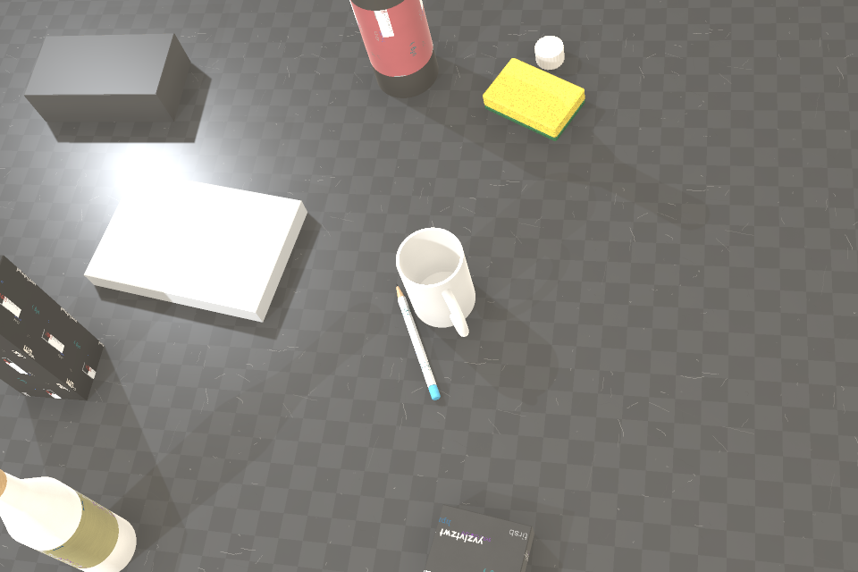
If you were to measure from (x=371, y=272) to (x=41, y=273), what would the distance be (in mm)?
395

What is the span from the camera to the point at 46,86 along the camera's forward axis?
123.1 cm

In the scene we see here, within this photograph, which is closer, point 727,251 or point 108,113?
point 727,251

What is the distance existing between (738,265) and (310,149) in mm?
503

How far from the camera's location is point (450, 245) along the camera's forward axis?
40.01 inches

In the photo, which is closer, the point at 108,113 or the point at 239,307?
the point at 239,307

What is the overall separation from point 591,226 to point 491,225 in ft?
0.354

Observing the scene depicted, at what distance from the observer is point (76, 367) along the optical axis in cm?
106.0

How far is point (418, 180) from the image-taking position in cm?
114.2

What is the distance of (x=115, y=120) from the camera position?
49.42 inches

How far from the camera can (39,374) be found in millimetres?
1022

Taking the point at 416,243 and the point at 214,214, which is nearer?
the point at 416,243

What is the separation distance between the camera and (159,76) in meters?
1.207

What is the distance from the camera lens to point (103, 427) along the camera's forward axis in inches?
41.96

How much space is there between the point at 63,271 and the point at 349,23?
0.461 m

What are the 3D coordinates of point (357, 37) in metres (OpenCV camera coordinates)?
(-0.090, -0.309, 1.256)

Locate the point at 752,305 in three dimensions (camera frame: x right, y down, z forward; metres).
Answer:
(0.323, 0.019, 1.005)
